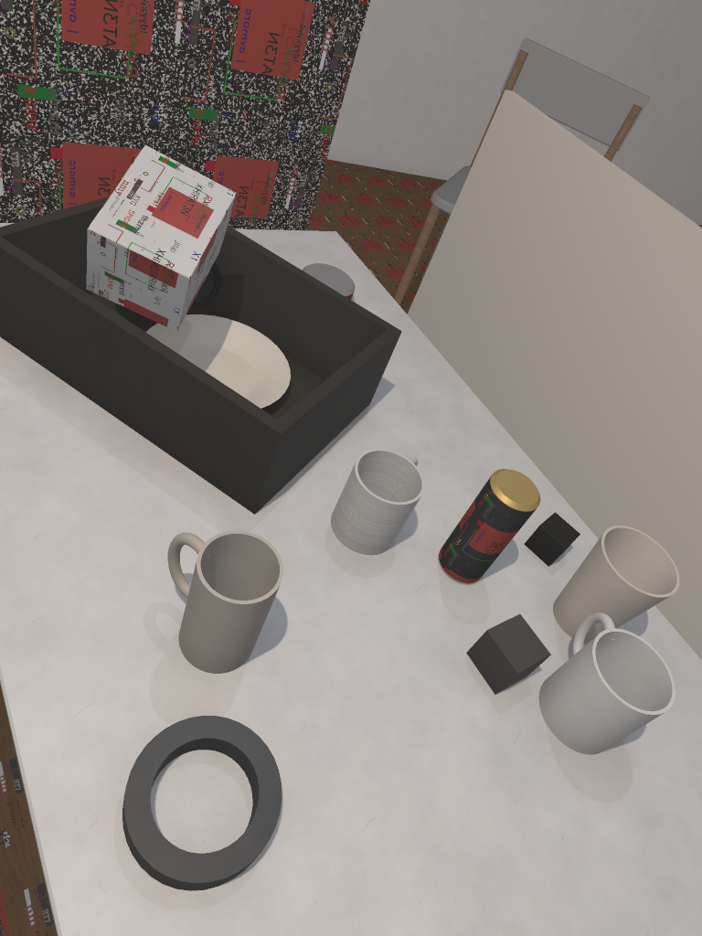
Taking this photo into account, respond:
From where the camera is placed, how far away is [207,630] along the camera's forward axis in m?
0.494

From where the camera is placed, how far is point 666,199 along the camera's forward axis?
4.010 m

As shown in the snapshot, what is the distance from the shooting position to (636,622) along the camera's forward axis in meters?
0.731

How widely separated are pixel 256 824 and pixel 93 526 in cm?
30.2

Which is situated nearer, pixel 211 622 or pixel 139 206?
pixel 211 622

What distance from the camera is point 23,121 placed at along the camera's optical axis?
2.927ft

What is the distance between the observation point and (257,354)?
0.826 meters

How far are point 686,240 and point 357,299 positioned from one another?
485 mm

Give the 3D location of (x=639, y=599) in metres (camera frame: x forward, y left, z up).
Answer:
(0.606, -0.273, -0.124)

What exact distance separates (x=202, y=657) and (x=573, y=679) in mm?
327

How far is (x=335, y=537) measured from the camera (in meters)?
0.680

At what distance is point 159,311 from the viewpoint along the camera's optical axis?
681mm

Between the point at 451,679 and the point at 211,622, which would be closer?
the point at 211,622

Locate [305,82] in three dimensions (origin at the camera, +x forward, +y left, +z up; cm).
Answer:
(104.5, 7.4, 62.9)

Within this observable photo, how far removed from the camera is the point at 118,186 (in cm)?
63.0

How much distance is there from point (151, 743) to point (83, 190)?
2.869 feet

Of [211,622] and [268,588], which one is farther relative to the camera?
[268,588]
